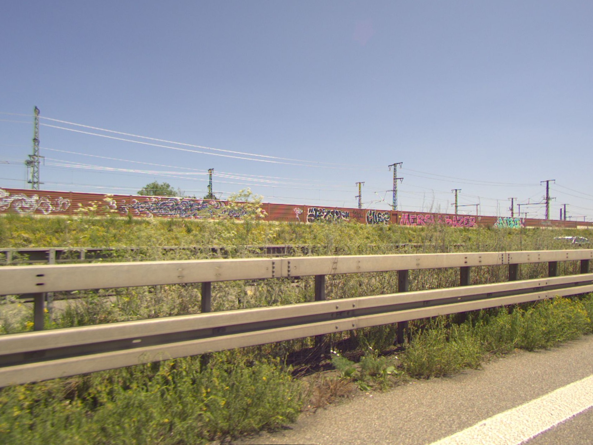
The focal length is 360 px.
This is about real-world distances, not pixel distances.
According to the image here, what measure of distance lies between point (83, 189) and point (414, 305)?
34.5 meters

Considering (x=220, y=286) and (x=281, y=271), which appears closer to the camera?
(x=281, y=271)

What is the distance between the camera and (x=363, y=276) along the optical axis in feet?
17.4

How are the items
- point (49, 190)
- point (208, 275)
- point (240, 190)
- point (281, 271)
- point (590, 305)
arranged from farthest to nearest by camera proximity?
point (49, 190), point (590, 305), point (240, 190), point (281, 271), point (208, 275)

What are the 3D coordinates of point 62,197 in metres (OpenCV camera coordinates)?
(-20.53, -2.09, 31.03)

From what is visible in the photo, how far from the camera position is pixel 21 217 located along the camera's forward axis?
90.6 ft

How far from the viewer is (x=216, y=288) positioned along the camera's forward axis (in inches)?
176

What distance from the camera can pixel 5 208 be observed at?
2866 centimetres

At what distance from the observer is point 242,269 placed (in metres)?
3.36

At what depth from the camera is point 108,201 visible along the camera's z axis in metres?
33.1

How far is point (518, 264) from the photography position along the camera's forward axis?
22.3 feet

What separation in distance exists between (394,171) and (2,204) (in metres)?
57.1

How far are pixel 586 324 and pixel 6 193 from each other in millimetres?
36651

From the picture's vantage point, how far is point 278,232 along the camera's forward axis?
124 ft

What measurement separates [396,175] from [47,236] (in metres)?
54.7

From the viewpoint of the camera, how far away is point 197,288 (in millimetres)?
4000

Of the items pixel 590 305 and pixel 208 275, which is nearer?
pixel 208 275

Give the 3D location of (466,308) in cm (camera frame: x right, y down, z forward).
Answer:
(228, 111, 502)

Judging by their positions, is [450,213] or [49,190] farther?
[450,213]

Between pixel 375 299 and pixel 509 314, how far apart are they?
2247mm

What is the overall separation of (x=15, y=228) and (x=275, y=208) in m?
25.0

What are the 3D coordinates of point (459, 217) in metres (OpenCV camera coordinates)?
(26.82, -0.82, 61.82)

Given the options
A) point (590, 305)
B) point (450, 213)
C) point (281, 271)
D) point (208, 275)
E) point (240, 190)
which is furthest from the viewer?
point (450, 213)
